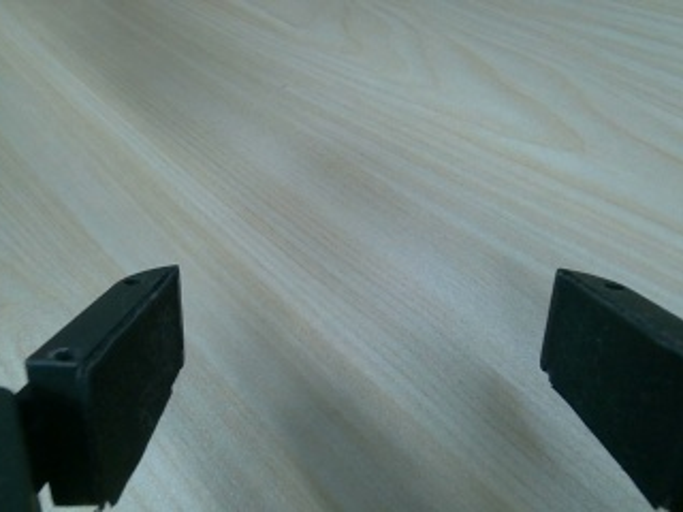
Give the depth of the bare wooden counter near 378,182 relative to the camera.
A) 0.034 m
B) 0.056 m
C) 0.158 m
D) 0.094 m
C
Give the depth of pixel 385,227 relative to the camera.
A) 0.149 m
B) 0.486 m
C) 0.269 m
A
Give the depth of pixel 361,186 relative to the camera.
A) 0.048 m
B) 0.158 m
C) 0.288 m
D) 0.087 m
B
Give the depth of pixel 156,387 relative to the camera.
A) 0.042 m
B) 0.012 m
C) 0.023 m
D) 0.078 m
D
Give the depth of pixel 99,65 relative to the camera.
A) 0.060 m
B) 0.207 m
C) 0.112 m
B
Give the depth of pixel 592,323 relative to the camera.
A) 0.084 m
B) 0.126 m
A
